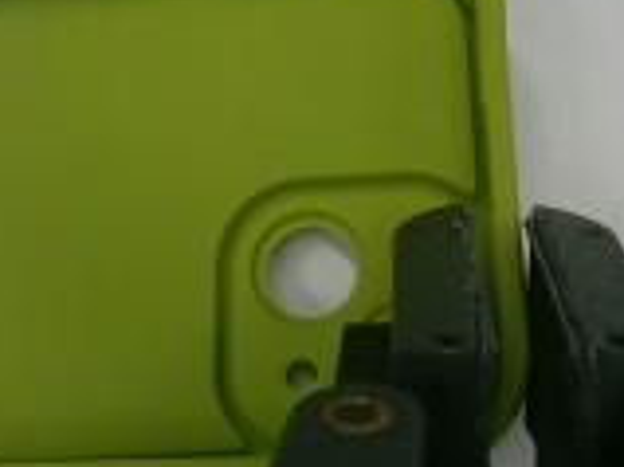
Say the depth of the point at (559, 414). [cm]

about 7.9 cm

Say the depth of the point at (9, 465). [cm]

about 10.2 cm

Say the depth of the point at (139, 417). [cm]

about 10.3 cm

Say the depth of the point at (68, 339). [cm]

about 10.6 cm

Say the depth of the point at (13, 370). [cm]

about 10.6 cm

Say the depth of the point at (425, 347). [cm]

about 7.4 cm

